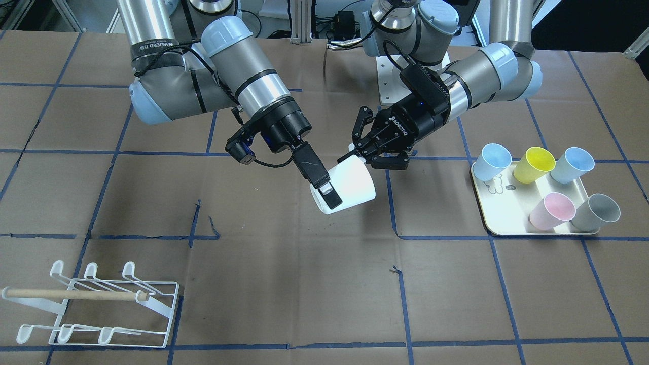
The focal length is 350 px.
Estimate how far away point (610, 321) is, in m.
0.79
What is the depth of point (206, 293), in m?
0.78
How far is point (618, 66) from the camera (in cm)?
122.5
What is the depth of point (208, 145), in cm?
97.8
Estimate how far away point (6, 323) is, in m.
0.72
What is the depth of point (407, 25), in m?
0.90
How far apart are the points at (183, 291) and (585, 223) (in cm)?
97.0
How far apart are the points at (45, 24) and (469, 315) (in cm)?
302.5
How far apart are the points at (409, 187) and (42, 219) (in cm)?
90.7
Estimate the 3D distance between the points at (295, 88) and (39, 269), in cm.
79.2
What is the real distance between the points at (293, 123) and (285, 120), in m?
0.01
